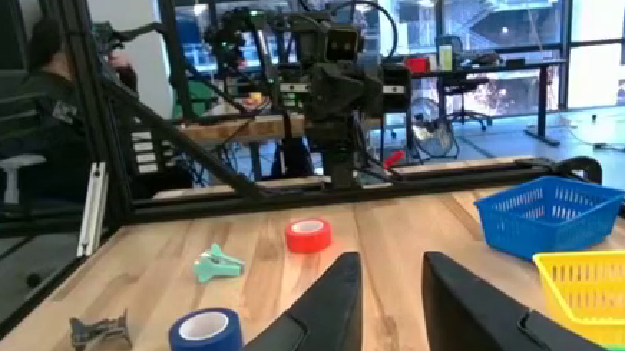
Query: Find the depth of point <611, 252>. In centimeters, please.
Result: 38.1 cm
Query: What depth would a depth sensor at the camera report for point <128, 323>, in centimeters?
Result: 48.3 cm
Query: Give me the range from the camera to point <298, 318>. In centimeters, please.
Result: 7.3 cm
Query: Tell me the distance between point <128, 323> and point <298, 318>. In centimeters, please.
Result: 46.6 cm
Query: Say the depth of point <351, 227>. In centimeters, please.
Result: 65.7 cm
Query: Straight-line distance, point <3, 26> to point <2, 22>, in centimeters?
Result: 2.4 cm
